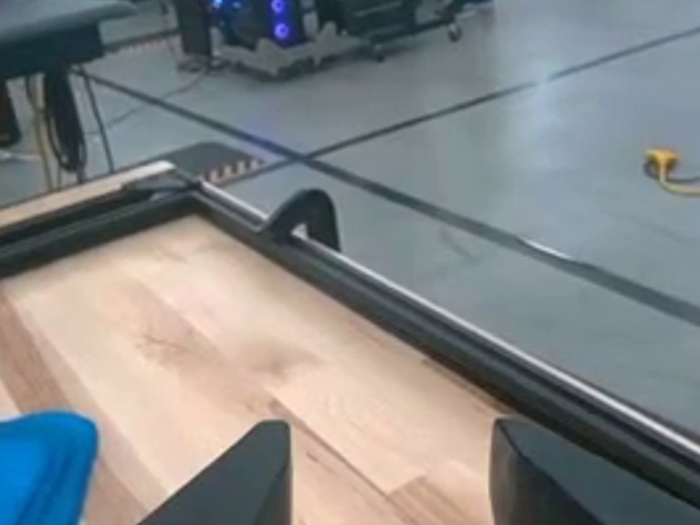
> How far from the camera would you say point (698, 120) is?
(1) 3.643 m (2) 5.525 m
(1)
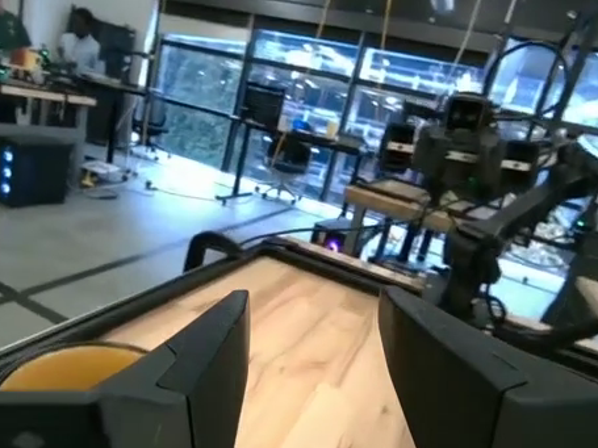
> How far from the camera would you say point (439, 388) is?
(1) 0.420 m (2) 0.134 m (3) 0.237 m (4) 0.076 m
(4)
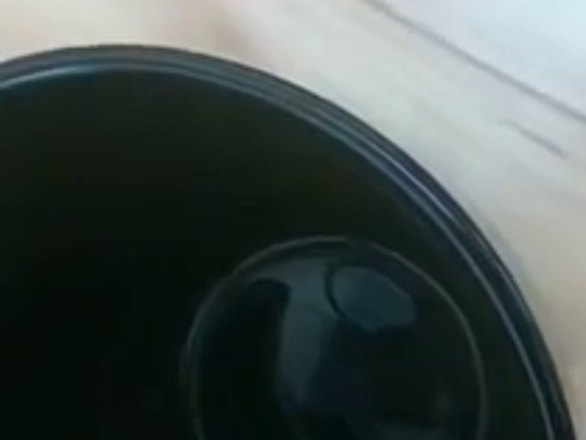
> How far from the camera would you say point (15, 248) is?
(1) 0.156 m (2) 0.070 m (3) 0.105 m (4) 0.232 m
(1)
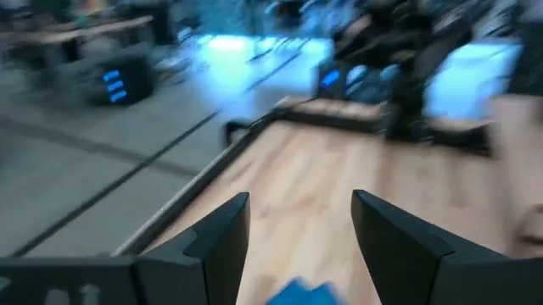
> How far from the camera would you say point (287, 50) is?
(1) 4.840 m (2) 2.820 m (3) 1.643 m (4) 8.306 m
(1)
